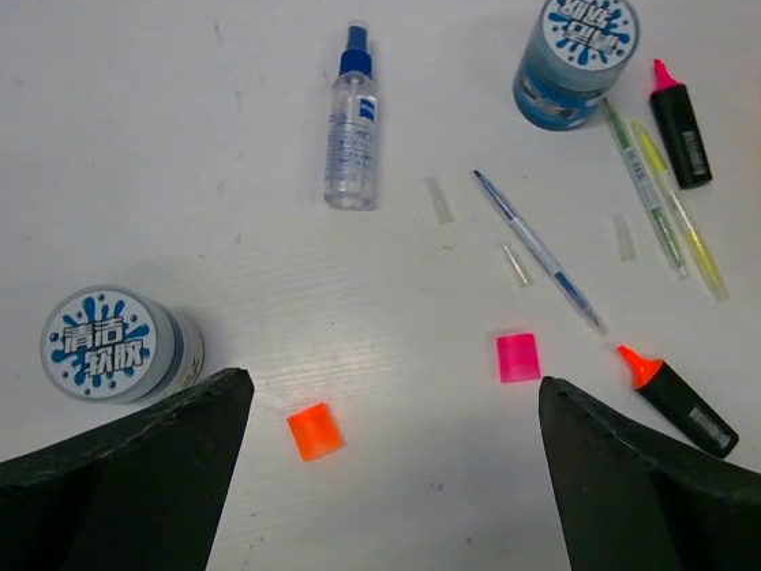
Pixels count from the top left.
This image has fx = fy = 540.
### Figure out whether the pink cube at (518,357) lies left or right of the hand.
Confirmed: right.

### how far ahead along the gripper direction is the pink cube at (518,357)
Estimated 0.129 meters.

